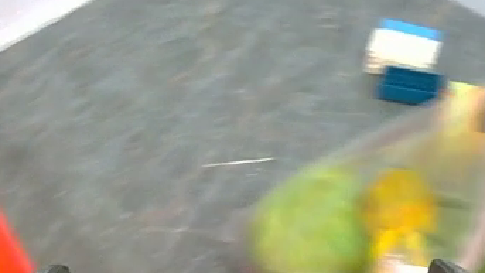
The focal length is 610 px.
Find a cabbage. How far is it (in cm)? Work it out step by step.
Position in the image: (310, 245)
Opposite edges: (250, 233), (363, 229)
Apparent span = √((363 - 250)² + (233 - 229)²) = 113 px
Actual span ≈ 7.7 cm
Depth = focal length × actual span / apparent span = 610 × 7.7 / 113 = 41.6 cm
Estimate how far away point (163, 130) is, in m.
0.63
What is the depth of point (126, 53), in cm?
69.7
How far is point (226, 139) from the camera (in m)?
0.62
